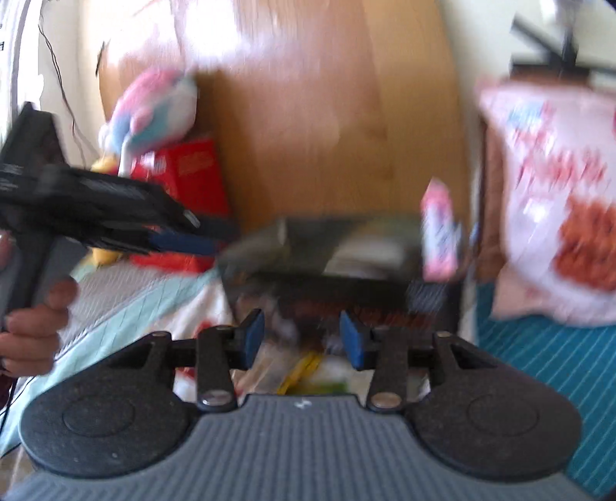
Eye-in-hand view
(1) Let me know the depth of pixel (310, 202). Use centimeters.
Solution: 39.9 cm
(2) Estimate depth: pixel (301, 34). Use centimeters.
Solution: 28.8 cm
(3) In this picture, how far from the camera is pixel (140, 399) (centimeters)?
Solution: 4.9 cm
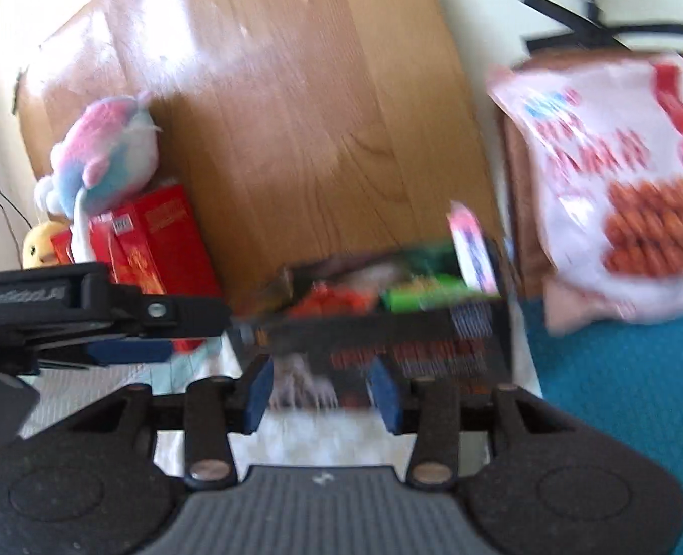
(4) Let me know the depth of pixel (216, 55). Use centimeters.
Solution: 35.8 cm
(5) Estimate depth: pixel (157, 269). Use centimeters.
Solution: 38.7 cm
(6) In this picture, how far from the camera is pixel (114, 310) (centimeters)?
Solution: 9.9 cm
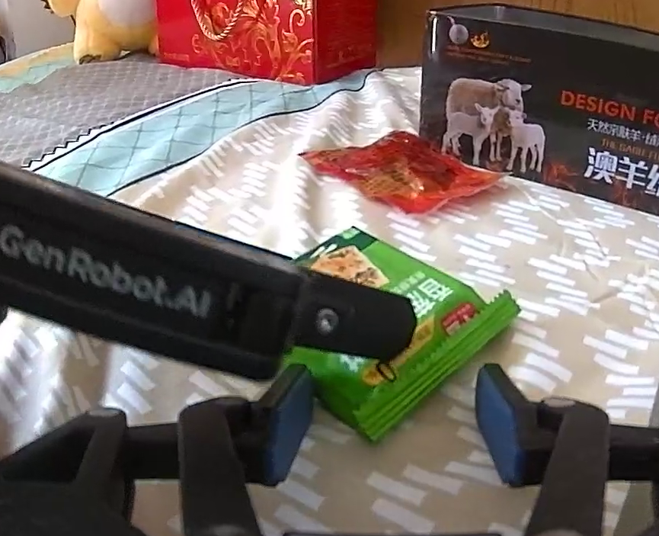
(7) Let me know the depth of pixel (119, 236). Use centimeters.
Solution: 8.2 cm
(8) Estimate depth: pixel (538, 97). Use centimeters.
Solution: 26.6 cm
(9) In this picture, how far from the camera is pixel (414, 242) (centimeters)?
Solution: 23.5 cm
